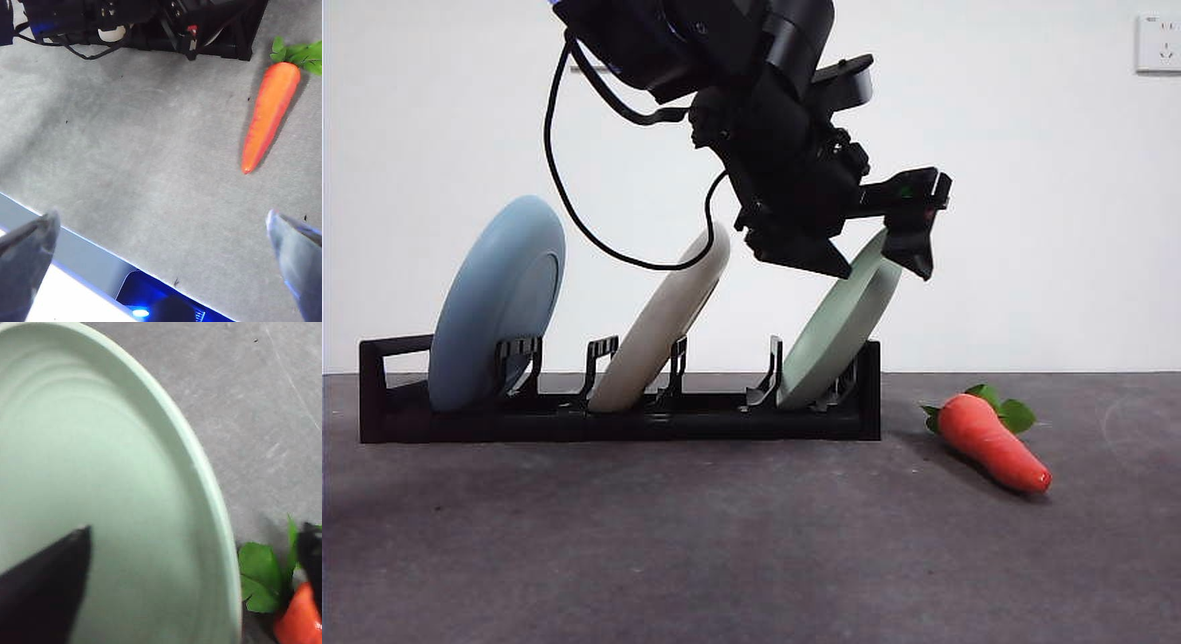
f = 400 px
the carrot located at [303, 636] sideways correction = 5.8 cm right
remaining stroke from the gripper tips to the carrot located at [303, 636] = 5.3 cm
